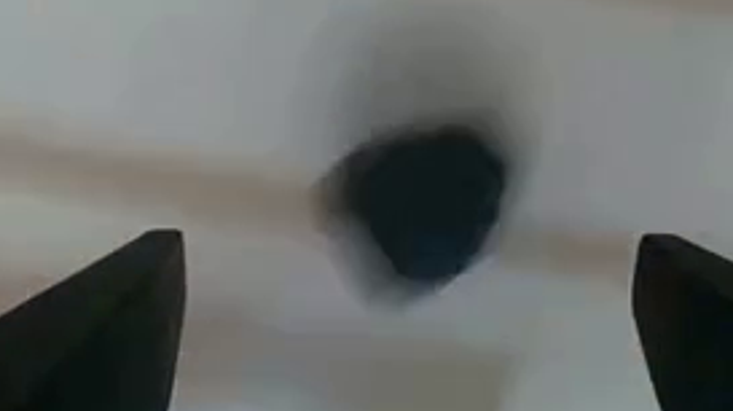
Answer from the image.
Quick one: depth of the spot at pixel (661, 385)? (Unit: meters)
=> 0.102
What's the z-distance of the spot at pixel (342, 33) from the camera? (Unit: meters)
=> 0.124
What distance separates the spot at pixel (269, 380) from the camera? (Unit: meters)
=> 0.152
